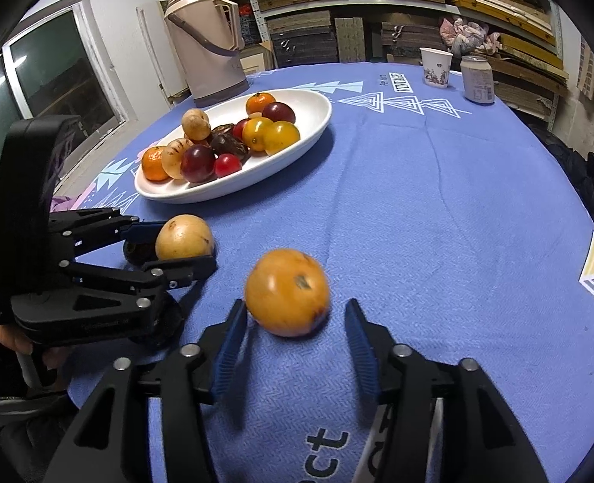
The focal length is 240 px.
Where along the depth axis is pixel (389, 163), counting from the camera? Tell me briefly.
The estimated depth of pixel (389, 163) from the camera is 207 mm.
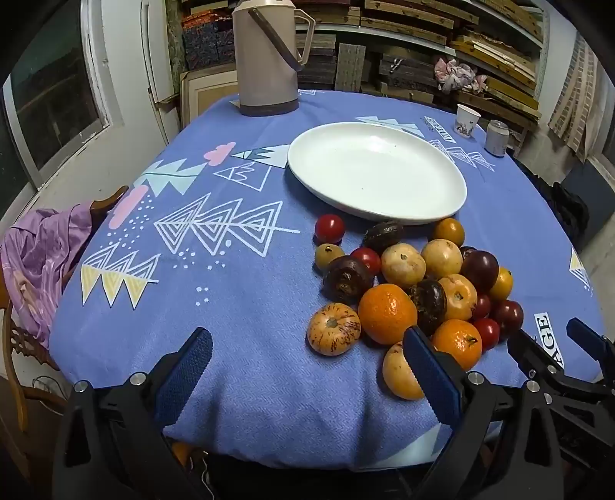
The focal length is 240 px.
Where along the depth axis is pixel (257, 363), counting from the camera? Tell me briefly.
The estimated depth of pixel (257, 363) from the camera is 171 mm.
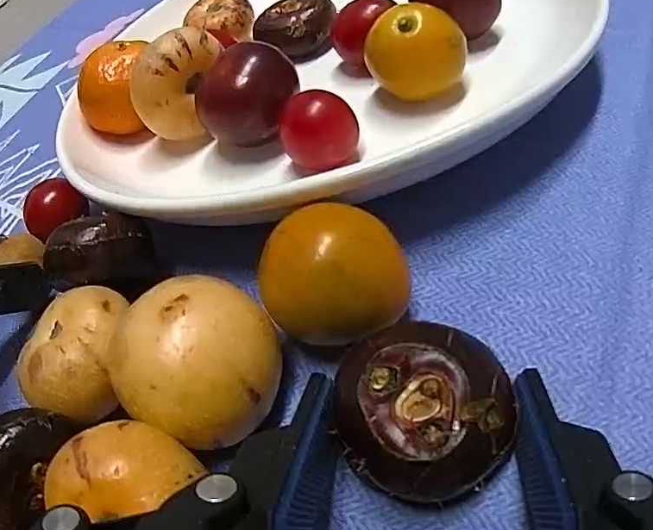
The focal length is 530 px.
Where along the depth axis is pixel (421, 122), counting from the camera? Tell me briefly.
The estimated depth of pixel (421, 122) from the camera is 187 mm.
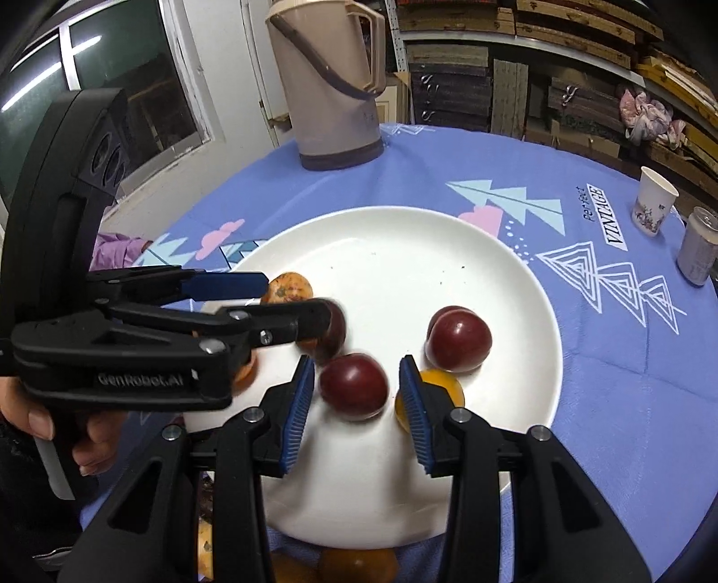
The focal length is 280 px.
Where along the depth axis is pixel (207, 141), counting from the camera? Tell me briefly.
The estimated depth of pixel (207, 141) from the camera is 1125 mm.
